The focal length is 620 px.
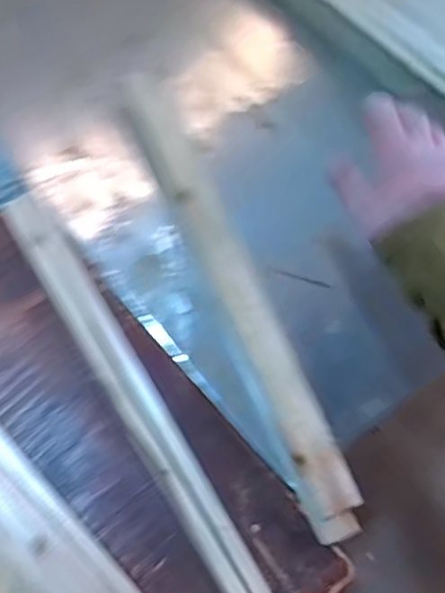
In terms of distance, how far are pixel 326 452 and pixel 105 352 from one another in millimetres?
221

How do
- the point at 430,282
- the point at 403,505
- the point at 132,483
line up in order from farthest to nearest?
1. the point at 403,505
2. the point at 132,483
3. the point at 430,282

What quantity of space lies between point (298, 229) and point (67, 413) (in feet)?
0.928

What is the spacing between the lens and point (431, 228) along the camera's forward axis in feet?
1.587

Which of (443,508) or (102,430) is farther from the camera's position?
(443,508)

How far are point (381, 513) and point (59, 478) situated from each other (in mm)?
869

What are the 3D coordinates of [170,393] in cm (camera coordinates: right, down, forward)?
(-5.1, 9.7, 60.1)

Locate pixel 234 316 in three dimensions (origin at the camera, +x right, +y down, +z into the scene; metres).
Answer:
(0.010, 0.023, 0.617)

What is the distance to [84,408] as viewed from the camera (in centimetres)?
58.2

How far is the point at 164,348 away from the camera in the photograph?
634 mm

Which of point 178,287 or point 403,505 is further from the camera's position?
point 403,505

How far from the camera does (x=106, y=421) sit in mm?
579

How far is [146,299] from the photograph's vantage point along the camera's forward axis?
25.49 inches

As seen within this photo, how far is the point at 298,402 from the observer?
58.9 centimetres

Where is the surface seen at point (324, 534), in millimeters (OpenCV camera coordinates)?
(94, 220, 558)

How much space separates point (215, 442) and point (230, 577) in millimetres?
129

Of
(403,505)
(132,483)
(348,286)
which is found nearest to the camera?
(132,483)

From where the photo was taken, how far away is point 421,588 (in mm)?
1195

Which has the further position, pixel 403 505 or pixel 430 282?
pixel 403 505

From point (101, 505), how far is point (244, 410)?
0.168 metres

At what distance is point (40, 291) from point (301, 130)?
34.3 cm

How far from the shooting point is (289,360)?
0.604m

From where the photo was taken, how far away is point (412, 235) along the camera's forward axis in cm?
49.4
